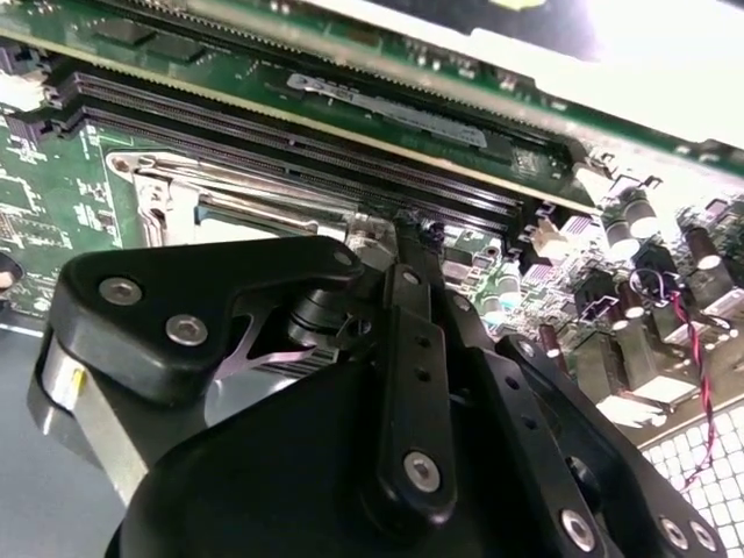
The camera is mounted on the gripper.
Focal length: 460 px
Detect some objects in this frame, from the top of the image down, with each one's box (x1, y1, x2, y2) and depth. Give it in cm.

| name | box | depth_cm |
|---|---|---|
| green RAM module | [0, 0, 596, 214] | 9.5 |
| green RAM module | [157, 0, 744, 179] | 4.4 |
| green computer motherboard | [0, 0, 744, 332] | 10.9 |
| black RAM slot | [22, 95, 512, 234] | 14.3 |
| cylindrical capacitor | [624, 196, 659, 238] | 13.4 |
| cylindrical capacitor | [606, 220, 641, 260] | 14.0 |
| cylindrical capacitor | [685, 227, 721, 271] | 13.7 |
| cylindrical capacitor | [495, 262, 522, 310] | 16.6 |
| cylindrical capacitor | [616, 280, 645, 320] | 15.7 |
| cylindrical capacitor | [481, 296, 505, 326] | 17.3 |
| cylindrical capacitor | [607, 305, 629, 331] | 16.3 |
| cylindrical capacitor | [538, 324, 561, 358] | 18.5 |

